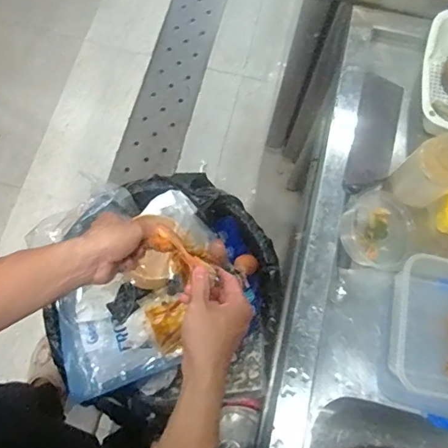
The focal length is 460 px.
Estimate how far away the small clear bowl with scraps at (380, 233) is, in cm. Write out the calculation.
Edges: (379, 185), (379, 270)
Real span ≈ 11.8 cm
Apparent span = 270 - 185 = 85 px
Depth = focal length * real span / apparent span = 460 * 11.8 / 85 = 63.9 cm
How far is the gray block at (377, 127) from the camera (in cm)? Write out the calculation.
Edges: (377, 75), (353, 194)
Real span ≈ 18.7 cm
Apparent span = sqrt((377 - 353)^2 + (194 - 75)^2) = 121 px
Depth = focal length * real span / apparent span = 460 * 18.7 / 121 = 71.1 cm
